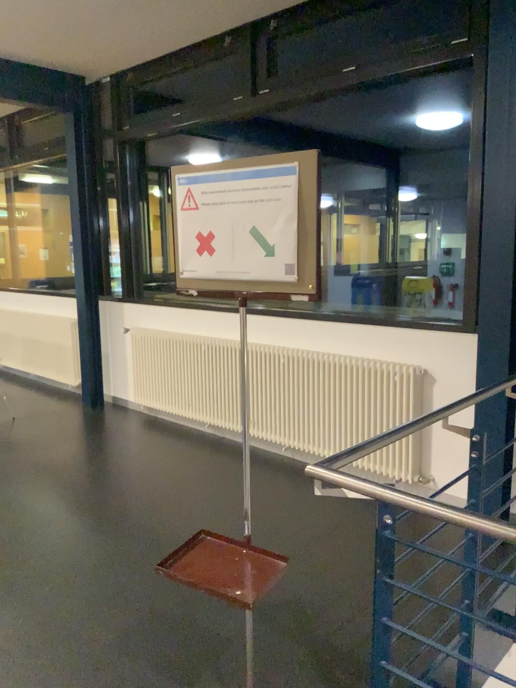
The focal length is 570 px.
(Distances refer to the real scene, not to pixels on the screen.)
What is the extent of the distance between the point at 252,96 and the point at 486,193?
2.10 m

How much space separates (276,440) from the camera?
14.3 feet

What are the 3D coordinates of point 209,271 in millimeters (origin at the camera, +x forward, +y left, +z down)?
(1658, 136, -188)

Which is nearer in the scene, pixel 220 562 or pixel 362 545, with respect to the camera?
pixel 220 562

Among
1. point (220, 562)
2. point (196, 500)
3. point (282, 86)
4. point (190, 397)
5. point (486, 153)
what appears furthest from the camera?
point (190, 397)

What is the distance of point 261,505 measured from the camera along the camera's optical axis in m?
3.53

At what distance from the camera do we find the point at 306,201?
1.45m

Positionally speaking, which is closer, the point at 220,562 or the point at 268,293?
the point at 268,293

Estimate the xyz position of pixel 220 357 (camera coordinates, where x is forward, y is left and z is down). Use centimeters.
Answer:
(468, 30, 17)

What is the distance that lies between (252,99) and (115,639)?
368 centimetres

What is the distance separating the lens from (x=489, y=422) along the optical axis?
1987 mm

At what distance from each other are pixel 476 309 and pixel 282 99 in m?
2.08

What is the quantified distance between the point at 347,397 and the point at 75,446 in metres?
2.20

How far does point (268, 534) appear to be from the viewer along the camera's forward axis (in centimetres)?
316

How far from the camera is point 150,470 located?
4078 mm

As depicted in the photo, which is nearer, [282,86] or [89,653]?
[89,653]

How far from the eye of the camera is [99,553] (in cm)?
298

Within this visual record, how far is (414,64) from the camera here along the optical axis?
135 inches

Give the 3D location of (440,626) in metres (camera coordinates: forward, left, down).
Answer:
(2.13, -0.68, 1.07)

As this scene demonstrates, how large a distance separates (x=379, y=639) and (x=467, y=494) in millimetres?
640

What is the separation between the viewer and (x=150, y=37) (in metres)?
4.39

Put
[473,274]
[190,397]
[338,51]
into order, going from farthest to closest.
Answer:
[190,397]
[338,51]
[473,274]

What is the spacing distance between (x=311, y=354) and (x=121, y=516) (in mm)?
1638
